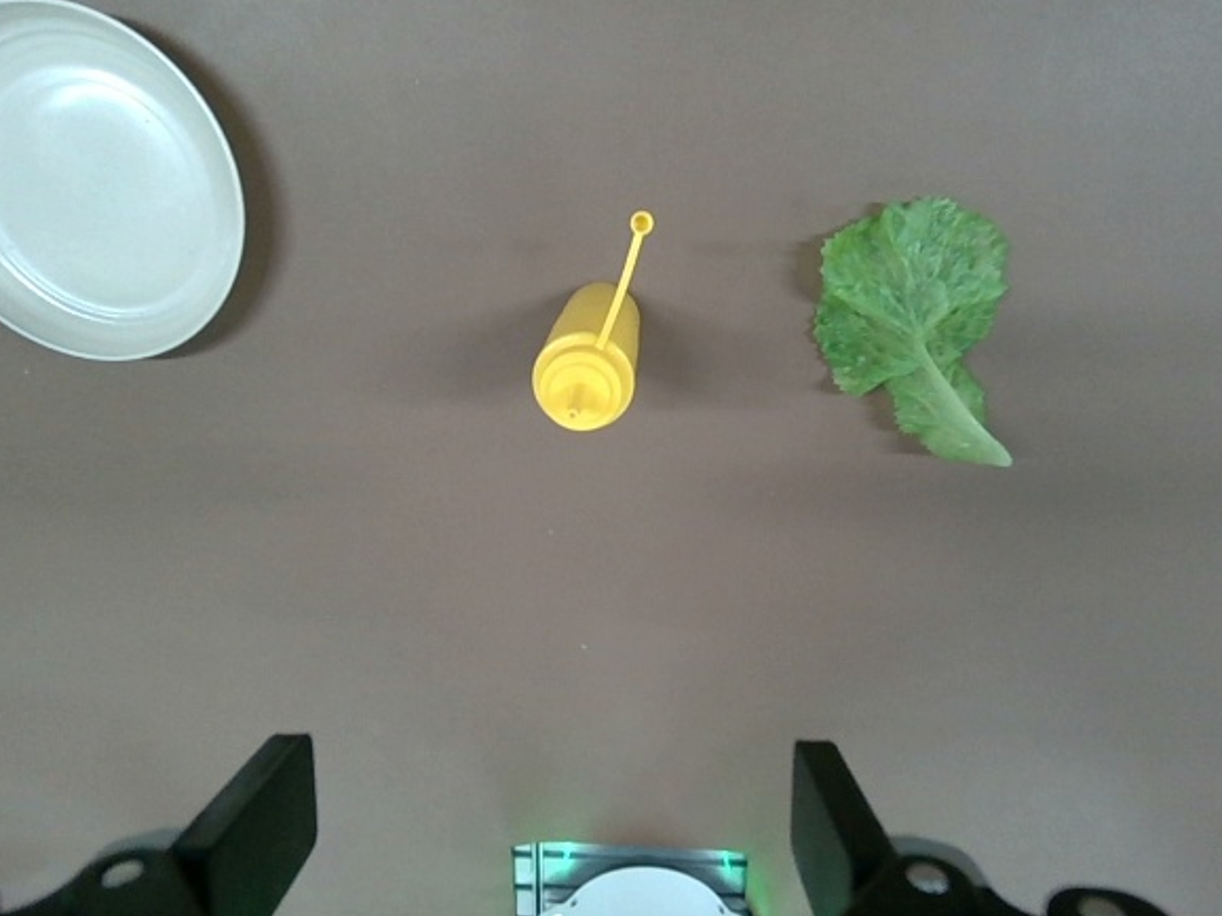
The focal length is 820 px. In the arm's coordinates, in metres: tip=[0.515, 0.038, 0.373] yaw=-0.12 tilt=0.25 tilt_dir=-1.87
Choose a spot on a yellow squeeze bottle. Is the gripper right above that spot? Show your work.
Yellow squeeze bottle: pixel (589, 357)
Going straight down, the gripper lands at: (607, 419)
Gap right in the image: about -0.007 m
Gap up in the image: about 0.028 m
Image right, in the arm's axes = (cos(yaw), sin(yaw)) = (cos(-0.12), sin(-0.12)) = (0.993, -0.120)
Image up, in the arm's axes = (-sin(yaw), cos(yaw)) = (0.120, 0.993)
Move = gap right * image right + gap up * image up = -0.007 * (0.993, -0.120) + 0.028 * (0.120, 0.993) = (-0.004, 0.029) m
Target = tip + move = (0.515, 0.038) + (-0.004, 0.029) = (0.511, 0.067) m
Length of the move = sqrt((-0.004)^2 + 0.029^2) = 0.029 m
Lined up (within 0.02 m)? 0.029 >= 0.02, so no
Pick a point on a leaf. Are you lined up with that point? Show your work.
Leaf: pixel (912, 277)
Going straight down, the gripper lands at: (607, 419)
Gap right in the image: about 0.173 m
Gap up in the image: about 0.046 m
Image right, in the arm's axes = (cos(yaw), sin(yaw)) = (cos(-0.12), sin(-0.12)) = (0.993, -0.120)
Image up, in the arm's axes = (-sin(yaw), cos(yaw)) = (0.120, 0.993)
Move = gap right * image right + gap up * image up = 0.173 * (0.993, -0.120) + 0.046 * (0.120, 0.993) = (0.177, 0.025) m
Target = tip + move = (0.515, 0.038) + (0.177, 0.025) = (0.692, 0.063) m
Length of the move = sqrt(0.177^2 + 0.025^2) = 0.179 m
Lined up (within 0.02 m)? 0.179 >= 0.02, so no
